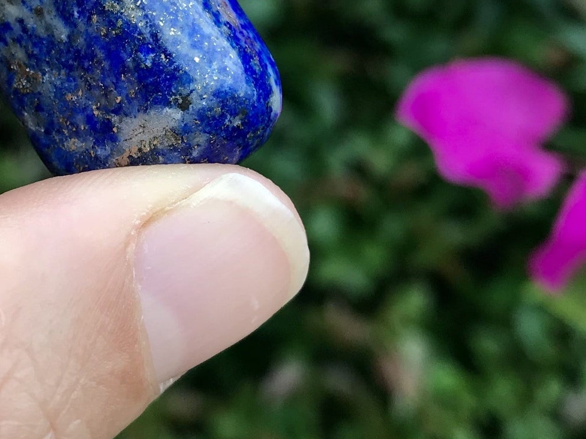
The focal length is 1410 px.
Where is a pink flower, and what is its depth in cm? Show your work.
Position in the image: (488, 124)
Endpoints: (416, 79), (560, 172)
Size in pixels = √((560 − 416)² + (172 − 79)²) = 171 px
Actual size ≈ 3.9 cm
Depth = focal length × actual size ÷ size in pixels = 1410 × 3.9 ÷ 171 = 32.2 cm
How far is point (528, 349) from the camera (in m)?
0.385
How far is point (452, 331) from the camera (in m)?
0.395
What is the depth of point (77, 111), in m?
0.259
